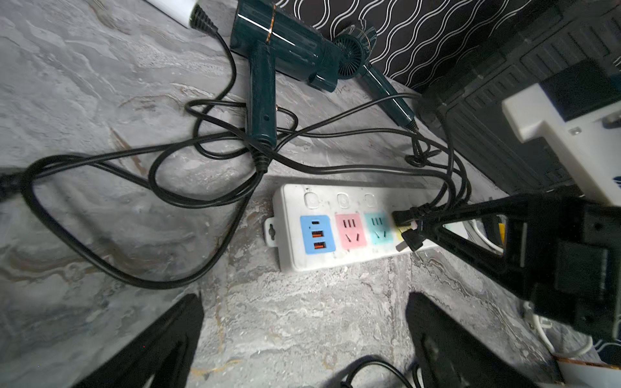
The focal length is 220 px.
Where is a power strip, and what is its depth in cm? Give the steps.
Pixel: (331, 227)
Opposite edges: (343, 265), (347, 186)
Size in pixels = √((347 - 343)² + (265 - 186)²) = 79 px
True size ≈ 8.2 cm
Distance from the camera = focal length · true size / size in pixels = 220 · 8.2 / 79 = 22.8 cm
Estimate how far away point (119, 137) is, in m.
0.19
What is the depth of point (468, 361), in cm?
6.4
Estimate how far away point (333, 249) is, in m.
0.21
